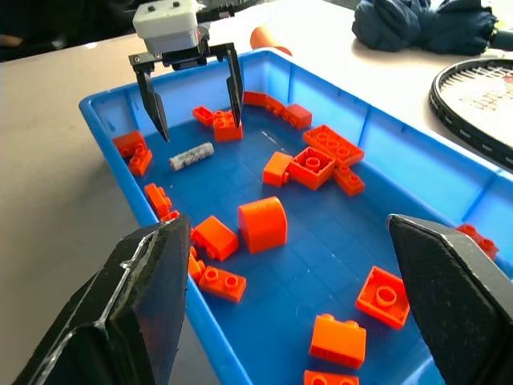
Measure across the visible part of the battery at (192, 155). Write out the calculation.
Real span ≈ 4.6 cm
Endpoints: (171, 165), (212, 147)
Apparent span = √((212 - 171)² + (165 - 147)²) = 45 px
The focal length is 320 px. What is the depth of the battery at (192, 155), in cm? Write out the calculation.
Distance from the camera = focal length · real span / apparent span = 320 · 4.6 / 45 = 32.7 cm
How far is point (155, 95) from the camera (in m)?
0.301
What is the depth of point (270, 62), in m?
0.385
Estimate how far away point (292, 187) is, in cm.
29.3
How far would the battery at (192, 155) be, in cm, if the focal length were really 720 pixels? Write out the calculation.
Distance from the camera = focal length · real span / apparent span = 720 · 4.6 / 45 = 73.6 cm
